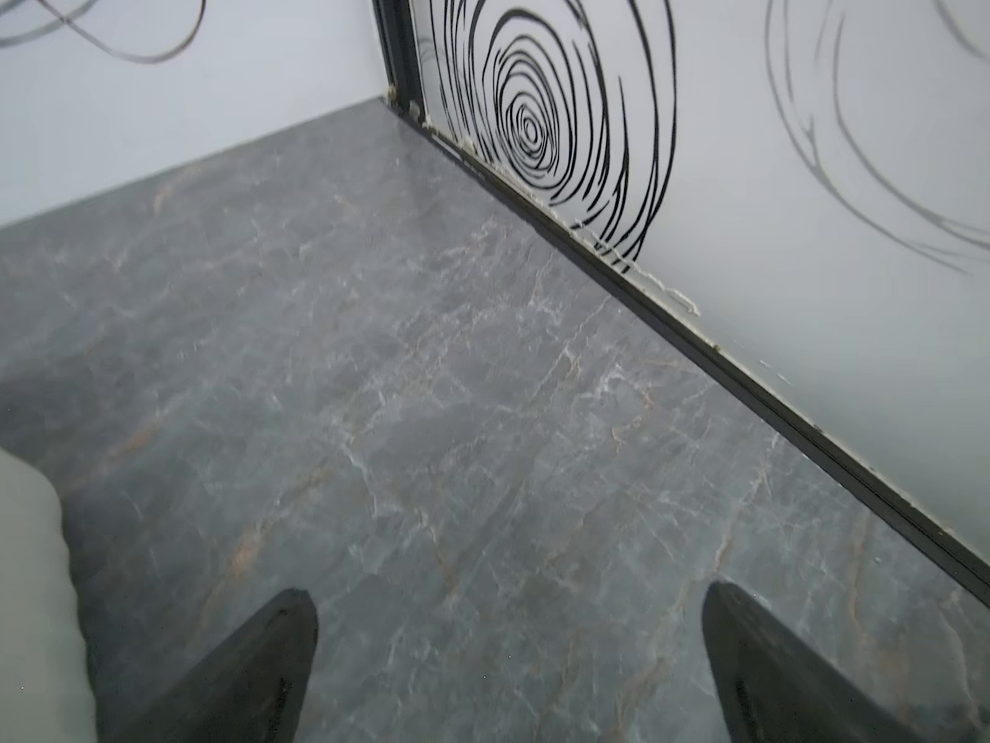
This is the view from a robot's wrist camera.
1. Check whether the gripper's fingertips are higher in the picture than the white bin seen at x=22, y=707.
yes
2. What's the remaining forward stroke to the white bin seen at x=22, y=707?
approximately 1.1 centimetres
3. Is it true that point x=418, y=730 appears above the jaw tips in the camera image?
no
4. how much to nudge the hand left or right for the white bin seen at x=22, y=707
left by 15.9 centimetres
